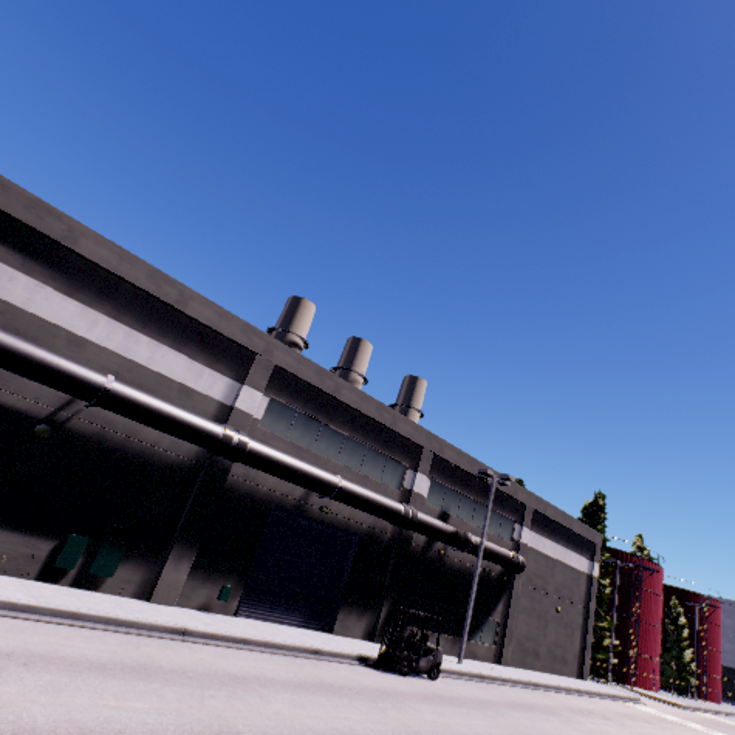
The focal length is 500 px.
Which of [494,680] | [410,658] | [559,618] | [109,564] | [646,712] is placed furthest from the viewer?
[559,618]

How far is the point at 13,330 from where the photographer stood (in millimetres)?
16830

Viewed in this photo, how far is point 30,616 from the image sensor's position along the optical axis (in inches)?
499

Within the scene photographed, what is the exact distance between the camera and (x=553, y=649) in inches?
1331

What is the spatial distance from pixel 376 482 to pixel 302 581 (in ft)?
19.0

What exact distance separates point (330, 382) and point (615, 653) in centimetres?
4384

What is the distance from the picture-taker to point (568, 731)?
53.3ft

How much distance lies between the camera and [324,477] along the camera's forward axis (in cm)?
2173

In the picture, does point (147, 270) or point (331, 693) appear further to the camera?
point (147, 270)

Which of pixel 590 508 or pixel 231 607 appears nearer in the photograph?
pixel 231 607

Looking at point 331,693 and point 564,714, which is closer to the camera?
point 331,693

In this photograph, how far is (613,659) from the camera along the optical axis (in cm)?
4292

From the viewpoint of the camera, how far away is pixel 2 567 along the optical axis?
15.9m

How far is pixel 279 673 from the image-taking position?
45.0 ft

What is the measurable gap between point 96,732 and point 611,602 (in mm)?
53211

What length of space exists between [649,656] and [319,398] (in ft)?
157

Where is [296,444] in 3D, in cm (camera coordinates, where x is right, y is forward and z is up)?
(-305, 2273, -355)

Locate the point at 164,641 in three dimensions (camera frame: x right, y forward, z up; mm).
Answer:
(-5401, 14088, -7486)

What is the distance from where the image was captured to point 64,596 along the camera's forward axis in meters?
15.1

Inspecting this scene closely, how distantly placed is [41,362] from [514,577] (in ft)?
93.7

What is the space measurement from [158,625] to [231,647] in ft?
7.45

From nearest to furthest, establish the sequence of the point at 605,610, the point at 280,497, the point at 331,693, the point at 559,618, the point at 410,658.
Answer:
the point at 331,693, the point at 410,658, the point at 280,497, the point at 559,618, the point at 605,610

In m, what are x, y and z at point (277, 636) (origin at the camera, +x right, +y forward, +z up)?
(-3.08, 18.08, -9.66)
